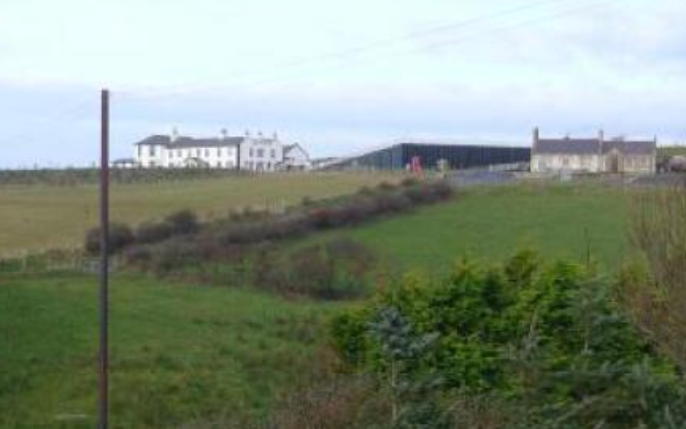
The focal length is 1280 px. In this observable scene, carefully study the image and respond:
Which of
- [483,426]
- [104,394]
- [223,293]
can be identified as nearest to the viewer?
[483,426]

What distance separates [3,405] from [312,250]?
1067 cm

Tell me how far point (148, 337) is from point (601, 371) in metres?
19.6

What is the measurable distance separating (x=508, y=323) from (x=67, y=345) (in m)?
12.1

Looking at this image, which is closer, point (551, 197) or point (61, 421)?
point (61, 421)

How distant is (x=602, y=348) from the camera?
8.59 metres

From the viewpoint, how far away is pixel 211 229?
108 ft

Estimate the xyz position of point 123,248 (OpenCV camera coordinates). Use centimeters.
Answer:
(-557, 86, 3244)

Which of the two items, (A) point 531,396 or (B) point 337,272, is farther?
(B) point 337,272

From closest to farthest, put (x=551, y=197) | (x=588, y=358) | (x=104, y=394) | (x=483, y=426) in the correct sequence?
1. (x=588, y=358)
2. (x=483, y=426)
3. (x=104, y=394)
4. (x=551, y=197)

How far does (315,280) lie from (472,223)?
211 inches

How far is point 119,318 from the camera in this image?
89.9ft

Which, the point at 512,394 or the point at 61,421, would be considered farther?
the point at 61,421

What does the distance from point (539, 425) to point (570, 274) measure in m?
8.41

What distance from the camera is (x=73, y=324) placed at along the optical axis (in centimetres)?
2662

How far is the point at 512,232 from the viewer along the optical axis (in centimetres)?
3144

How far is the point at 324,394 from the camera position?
10230 mm

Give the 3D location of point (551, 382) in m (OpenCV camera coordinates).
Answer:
(1.31, 1.05, 7.97)

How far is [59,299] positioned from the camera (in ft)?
92.0

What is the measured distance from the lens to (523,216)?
33.2m

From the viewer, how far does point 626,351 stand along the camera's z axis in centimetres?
901

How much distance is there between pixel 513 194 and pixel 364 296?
8.97m

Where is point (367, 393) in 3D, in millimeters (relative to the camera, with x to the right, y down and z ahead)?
(197, 1424, 10185)
